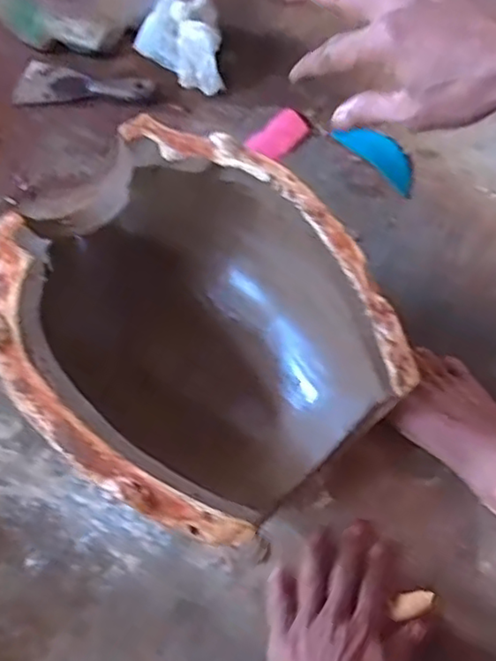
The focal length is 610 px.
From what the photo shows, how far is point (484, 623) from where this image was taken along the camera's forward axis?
510 mm

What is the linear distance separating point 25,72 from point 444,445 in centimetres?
68.3

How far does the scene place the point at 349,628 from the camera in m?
0.456

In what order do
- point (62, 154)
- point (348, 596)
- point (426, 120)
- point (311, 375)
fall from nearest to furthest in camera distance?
point (426, 120) → point (348, 596) → point (311, 375) → point (62, 154)

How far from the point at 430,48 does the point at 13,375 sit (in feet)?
1.217

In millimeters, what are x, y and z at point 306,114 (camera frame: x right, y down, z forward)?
(73, -267, 787)

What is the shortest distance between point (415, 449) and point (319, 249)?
0.697ft

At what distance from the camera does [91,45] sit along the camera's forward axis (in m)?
0.786

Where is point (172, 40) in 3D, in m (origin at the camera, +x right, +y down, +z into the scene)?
(-0.091, -0.345, 0.767)

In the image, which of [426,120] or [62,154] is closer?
[426,120]

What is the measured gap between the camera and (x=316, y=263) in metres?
0.536

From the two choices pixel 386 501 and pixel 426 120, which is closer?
pixel 426 120

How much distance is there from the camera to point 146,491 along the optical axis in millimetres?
444

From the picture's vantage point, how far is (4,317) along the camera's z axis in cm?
49.6

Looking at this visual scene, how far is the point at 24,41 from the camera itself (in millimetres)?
808

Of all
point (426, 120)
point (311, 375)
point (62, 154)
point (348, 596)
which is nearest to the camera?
point (426, 120)

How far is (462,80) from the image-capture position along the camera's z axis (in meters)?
0.385

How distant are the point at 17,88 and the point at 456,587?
2.502 ft

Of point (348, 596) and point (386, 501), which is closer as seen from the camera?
point (348, 596)

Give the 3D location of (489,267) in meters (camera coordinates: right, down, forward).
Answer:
(0.262, -0.066, 0.674)

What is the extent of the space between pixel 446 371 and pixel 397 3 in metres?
0.326

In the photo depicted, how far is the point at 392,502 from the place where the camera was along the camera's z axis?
1.842 ft

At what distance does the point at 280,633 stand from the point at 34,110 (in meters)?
0.664
